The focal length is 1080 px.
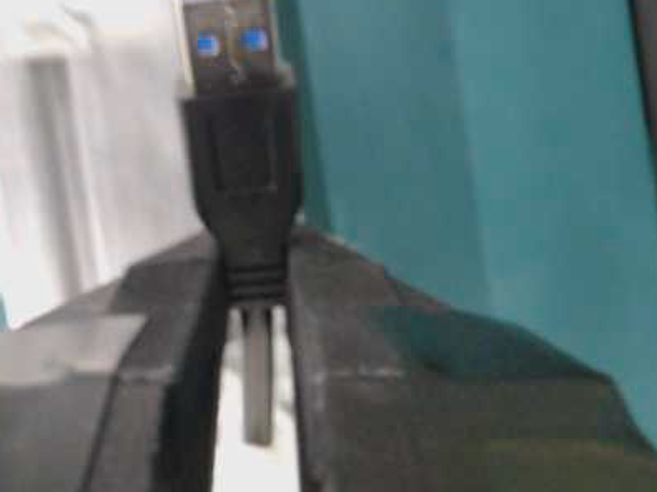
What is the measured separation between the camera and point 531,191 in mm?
248

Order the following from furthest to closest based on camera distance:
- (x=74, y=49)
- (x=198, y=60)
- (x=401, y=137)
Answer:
(x=401, y=137) → (x=74, y=49) → (x=198, y=60)

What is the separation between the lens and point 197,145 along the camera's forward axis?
0.477 feet

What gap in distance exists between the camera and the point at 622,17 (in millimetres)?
250

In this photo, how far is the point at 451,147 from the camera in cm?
24.5

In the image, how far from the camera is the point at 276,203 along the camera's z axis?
0.15m

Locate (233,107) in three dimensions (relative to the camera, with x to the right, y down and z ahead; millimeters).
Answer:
(-13, -19, 144)

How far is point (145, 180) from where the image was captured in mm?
212

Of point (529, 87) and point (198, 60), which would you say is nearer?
point (198, 60)

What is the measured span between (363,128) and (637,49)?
67mm

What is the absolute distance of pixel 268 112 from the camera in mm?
144

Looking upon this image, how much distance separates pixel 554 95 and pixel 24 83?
11.8cm

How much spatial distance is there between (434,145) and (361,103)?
0.062 ft

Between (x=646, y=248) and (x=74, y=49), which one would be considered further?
(x=646, y=248)

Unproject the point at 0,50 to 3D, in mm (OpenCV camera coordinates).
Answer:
(-63, -37, 203)

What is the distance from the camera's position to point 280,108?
0.473 ft

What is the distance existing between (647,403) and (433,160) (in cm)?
7.6

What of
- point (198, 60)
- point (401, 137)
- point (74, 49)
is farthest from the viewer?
point (401, 137)

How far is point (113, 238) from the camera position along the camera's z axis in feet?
0.69

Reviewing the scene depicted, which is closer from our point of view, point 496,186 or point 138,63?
point 138,63

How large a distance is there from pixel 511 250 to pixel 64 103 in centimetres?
10.5

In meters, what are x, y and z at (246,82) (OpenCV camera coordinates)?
(-0.011, -0.022, 0.144)

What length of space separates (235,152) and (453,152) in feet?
0.35
